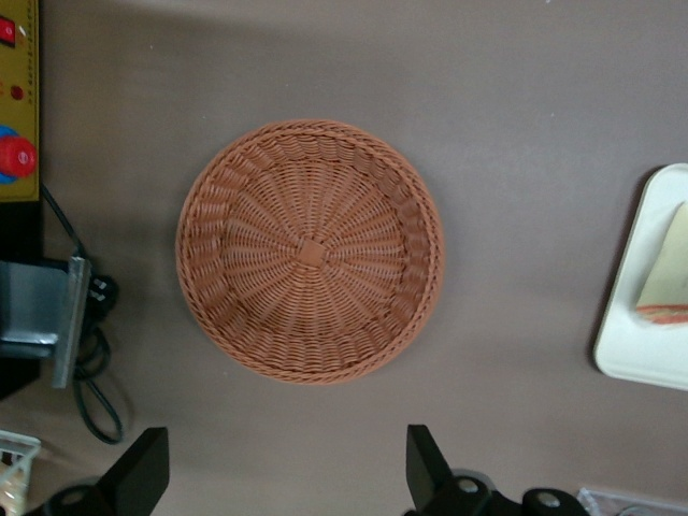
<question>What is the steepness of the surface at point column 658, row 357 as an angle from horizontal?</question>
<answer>1°.</answer>
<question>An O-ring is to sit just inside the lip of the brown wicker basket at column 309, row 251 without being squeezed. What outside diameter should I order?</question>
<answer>273 mm.</answer>
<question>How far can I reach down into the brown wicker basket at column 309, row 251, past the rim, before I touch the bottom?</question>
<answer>48 mm.</answer>
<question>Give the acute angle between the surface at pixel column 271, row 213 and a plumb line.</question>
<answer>88°.</answer>
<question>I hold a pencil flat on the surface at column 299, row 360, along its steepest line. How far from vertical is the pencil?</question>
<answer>34°.</answer>
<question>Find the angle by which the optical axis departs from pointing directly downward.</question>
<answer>10°.</answer>
